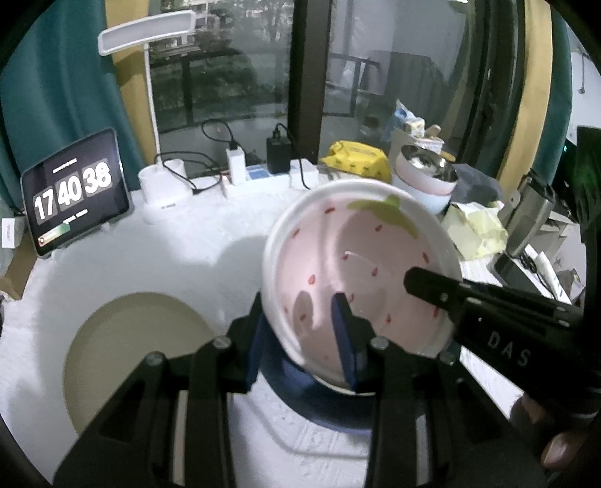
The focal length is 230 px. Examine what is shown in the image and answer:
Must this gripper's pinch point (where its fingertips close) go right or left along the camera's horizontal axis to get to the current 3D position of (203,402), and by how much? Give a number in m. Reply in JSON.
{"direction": "left", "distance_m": 0.027}

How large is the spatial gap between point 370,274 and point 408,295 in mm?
34

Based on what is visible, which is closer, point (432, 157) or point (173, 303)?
point (173, 303)

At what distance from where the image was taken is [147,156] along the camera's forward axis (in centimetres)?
35.9

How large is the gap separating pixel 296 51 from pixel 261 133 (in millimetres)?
240

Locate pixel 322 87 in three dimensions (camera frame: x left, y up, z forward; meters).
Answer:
(-0.057, 0.371, 0.458)

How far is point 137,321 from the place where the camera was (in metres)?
0.20

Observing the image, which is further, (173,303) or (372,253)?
(173,303)

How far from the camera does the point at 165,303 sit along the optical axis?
203mm

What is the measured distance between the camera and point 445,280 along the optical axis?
0.11 metres

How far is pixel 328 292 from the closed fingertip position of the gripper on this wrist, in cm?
3.5

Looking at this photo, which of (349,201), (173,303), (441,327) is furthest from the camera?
(173,303)

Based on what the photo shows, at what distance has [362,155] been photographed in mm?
427

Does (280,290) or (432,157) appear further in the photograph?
(432,157)

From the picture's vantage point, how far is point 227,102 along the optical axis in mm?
469

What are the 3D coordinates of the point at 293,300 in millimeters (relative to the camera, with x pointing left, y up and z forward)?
(3, -35, 139)

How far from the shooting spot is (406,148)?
0.36 m

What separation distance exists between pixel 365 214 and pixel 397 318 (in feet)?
0.25

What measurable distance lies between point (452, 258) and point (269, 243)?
0.11 metres

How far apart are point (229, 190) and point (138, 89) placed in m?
0.27

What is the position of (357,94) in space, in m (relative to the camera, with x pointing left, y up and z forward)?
(-0.165, 0.414, 0.534)

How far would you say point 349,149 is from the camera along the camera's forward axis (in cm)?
43.5

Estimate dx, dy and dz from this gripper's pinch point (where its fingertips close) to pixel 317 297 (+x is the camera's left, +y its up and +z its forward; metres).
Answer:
(-0.013, -0.002, 0.023)

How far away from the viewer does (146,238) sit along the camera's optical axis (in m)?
0.31

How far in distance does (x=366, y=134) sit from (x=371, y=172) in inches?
11.90

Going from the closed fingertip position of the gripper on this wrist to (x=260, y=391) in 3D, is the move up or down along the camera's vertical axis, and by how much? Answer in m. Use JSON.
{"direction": "down", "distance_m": 0.103}

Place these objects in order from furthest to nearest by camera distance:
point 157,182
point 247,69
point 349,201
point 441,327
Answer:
point 247,69 → point 157,182 → point 349,201 → point 441,327
